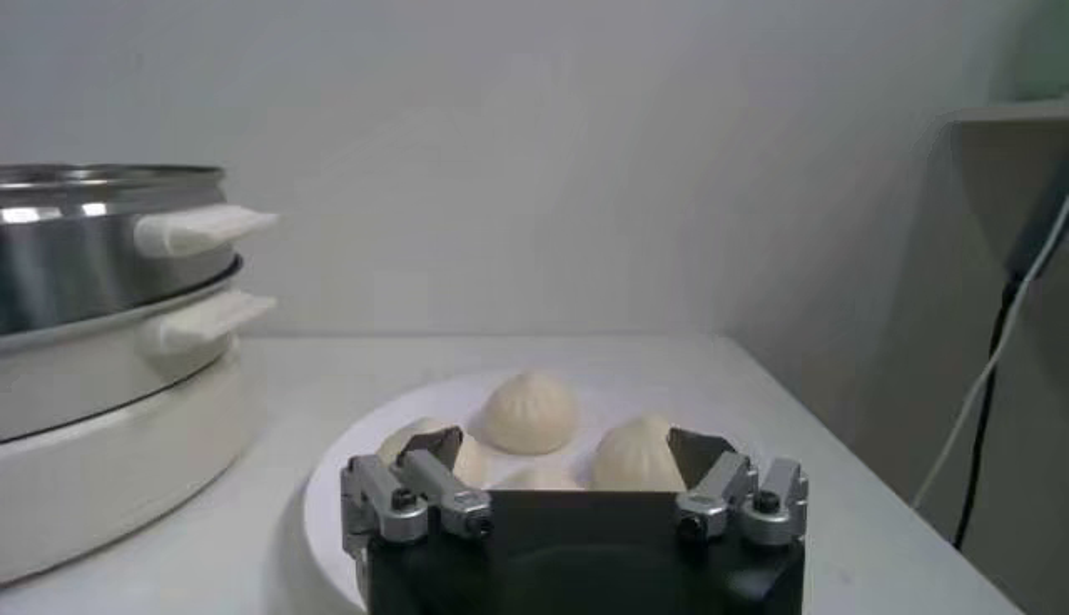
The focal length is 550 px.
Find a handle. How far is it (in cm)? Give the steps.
Location: (179, 233)
Edge pixels: (136, 240), (276, 218)
Apparent size = √((276 - 136)² + (240 - 218)²) = 142 px
Real size ≈ 8.5 cm
Distance from the camera = focal length · real size / apparent size = 550 · 8.5 / 142 = 32.9 cm
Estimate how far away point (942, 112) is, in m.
0.631
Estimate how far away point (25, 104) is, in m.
0.609
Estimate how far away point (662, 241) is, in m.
0.675
